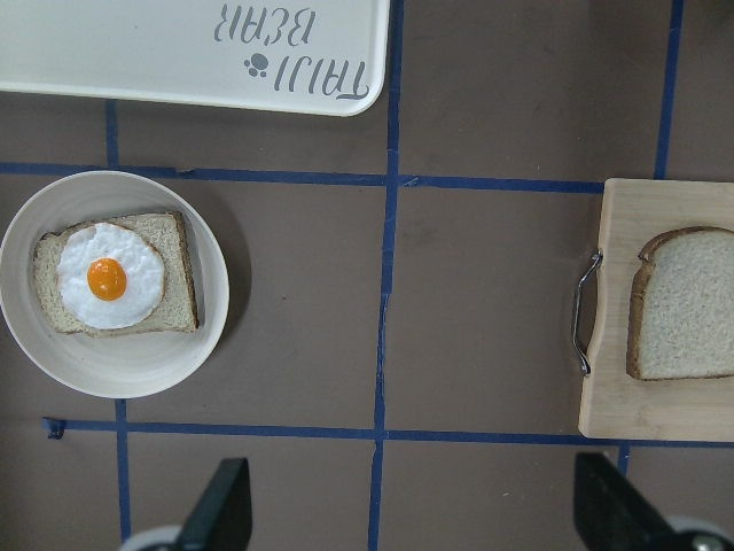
Q: Suppose a camera move to centre the plate near (131, 366) is too small. Which side of centre will the plate near (131, 366) still be on, left or right?
(a) left
(b) right
A: a
Q: After a vertical flip of this frame, where would the plate near (131, 366) appear: left or right?
(a) left
(b) right
A: a
